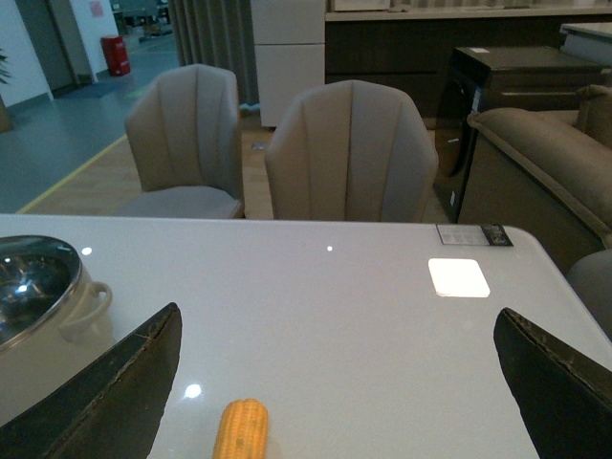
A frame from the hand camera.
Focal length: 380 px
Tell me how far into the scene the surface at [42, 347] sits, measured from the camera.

0.386 metres

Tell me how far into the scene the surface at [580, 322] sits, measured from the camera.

0.582 metres

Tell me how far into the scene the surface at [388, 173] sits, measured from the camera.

1.043 metres

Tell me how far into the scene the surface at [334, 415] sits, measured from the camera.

0.452 metres

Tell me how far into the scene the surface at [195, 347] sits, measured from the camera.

0.542 metres

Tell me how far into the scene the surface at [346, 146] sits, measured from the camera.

1.045 metres

